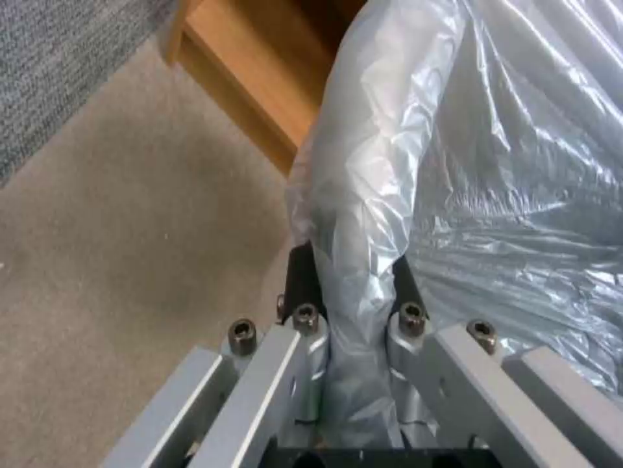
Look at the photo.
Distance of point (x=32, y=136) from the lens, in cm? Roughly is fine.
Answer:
Somewhere near 32 cm.
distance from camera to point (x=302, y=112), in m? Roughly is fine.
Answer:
0.47 m from the camera.
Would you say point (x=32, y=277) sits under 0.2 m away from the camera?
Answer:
No
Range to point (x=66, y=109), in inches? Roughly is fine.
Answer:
Depth: 14 in.
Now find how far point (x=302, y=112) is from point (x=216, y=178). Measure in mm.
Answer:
They're about 146 mm apart.
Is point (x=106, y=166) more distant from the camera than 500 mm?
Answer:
No
